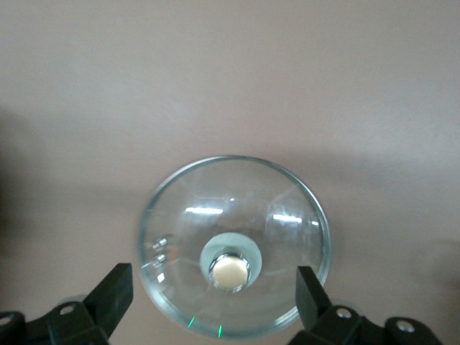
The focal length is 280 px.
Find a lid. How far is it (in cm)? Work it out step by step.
Pixel: (237, 209)
Edges: (137, 247), (330, 247)
Apparent size = 330 - 137 = 193 px
True size ≈ 24.3 cm
Depth = focal length · true size / apparent size = 280 · 24.3 / 193 = 35.3 cm
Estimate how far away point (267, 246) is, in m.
0.35
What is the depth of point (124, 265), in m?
0.14
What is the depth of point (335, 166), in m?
0.34
